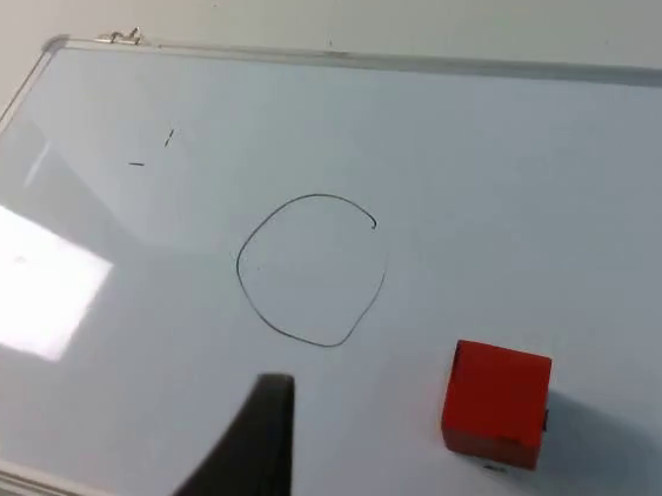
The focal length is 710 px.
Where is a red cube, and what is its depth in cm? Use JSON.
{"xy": [496, 393], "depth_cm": 36.8}
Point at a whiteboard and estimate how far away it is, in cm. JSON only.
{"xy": [184, 225], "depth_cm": 53.9}
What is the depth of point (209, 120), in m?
0.591
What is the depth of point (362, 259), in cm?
48.8
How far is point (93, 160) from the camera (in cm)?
59.7
